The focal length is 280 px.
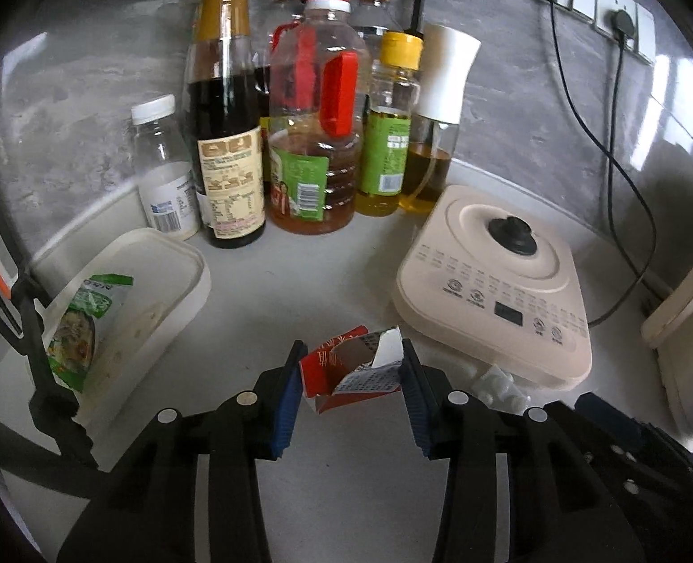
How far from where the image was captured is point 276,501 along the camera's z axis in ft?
0.333

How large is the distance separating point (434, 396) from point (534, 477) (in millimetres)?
44

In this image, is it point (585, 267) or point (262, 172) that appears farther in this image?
point (585, 267)

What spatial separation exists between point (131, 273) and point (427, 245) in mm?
239

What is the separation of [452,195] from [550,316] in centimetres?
16.9

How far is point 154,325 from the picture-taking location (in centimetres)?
14.1

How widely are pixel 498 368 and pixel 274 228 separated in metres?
0.218

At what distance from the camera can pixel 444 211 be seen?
24.8cm

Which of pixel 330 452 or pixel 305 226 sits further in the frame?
pixel 305 226

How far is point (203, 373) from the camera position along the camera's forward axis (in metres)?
0.146

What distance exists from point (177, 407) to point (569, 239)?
1.394 ft

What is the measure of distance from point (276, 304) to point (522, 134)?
1.046ft

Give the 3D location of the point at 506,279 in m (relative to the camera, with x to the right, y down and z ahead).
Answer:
(0.126, -0.001, 0.190)

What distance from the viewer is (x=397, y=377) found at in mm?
109

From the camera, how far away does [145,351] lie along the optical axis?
13.0cm

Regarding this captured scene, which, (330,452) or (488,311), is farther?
(488,311)

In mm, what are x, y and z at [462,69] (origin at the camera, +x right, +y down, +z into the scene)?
(107, -197, 181)

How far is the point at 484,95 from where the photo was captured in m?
0.233

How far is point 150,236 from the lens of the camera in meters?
0.202

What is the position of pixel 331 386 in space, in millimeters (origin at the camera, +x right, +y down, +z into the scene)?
(-6, 41, 103)

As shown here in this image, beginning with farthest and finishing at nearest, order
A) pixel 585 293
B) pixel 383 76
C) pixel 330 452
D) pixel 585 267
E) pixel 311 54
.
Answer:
pixel 585 267, pixel 585 293, pixel 383 76, pixel 311 54, pixel 330 452

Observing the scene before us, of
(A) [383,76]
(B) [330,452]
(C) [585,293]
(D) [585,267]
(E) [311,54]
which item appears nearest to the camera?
(B) [330,452]

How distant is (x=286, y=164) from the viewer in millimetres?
200
